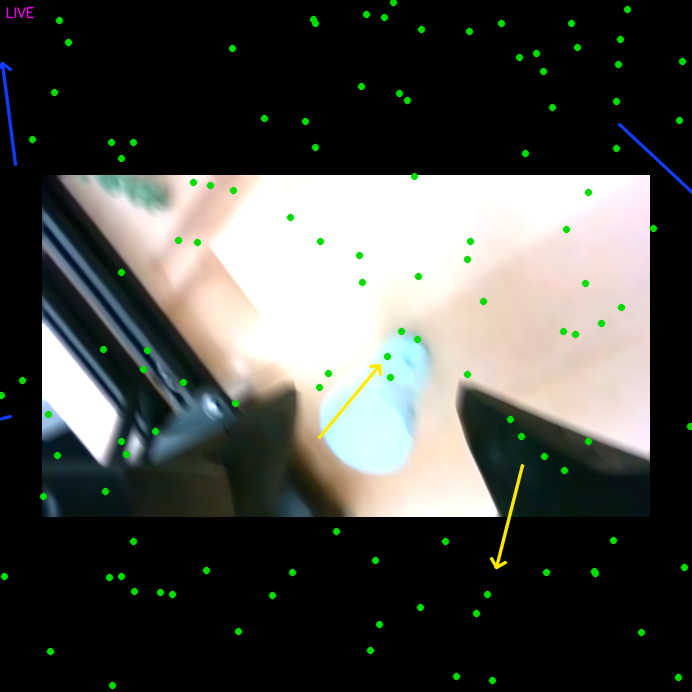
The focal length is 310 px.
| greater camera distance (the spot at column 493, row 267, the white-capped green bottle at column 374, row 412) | spot at column 493, row 267 |
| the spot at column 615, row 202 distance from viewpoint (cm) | 9.7 |
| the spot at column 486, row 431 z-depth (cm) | 8.6 |
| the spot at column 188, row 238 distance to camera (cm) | 16.5 |
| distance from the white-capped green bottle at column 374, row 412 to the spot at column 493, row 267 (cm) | 7.6 |
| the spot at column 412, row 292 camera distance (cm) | 13.0 |
